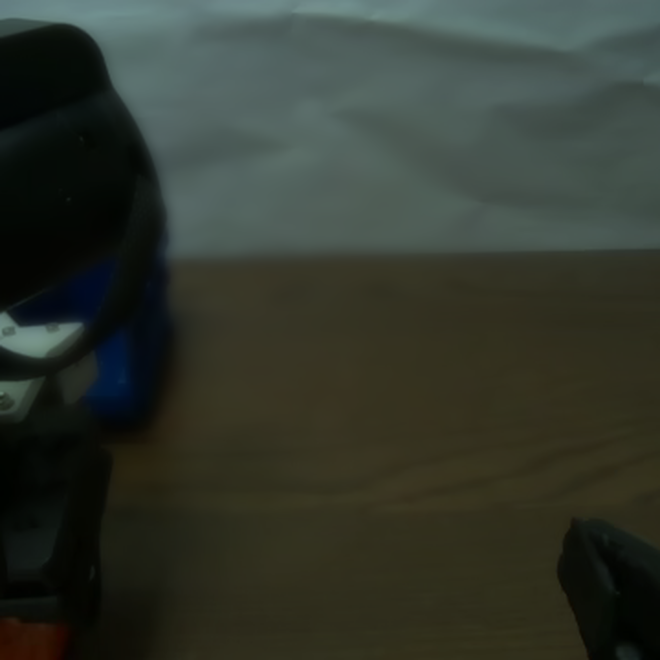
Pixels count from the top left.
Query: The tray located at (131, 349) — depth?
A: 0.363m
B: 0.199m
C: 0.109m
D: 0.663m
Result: A
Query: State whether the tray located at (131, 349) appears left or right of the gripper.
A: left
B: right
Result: A
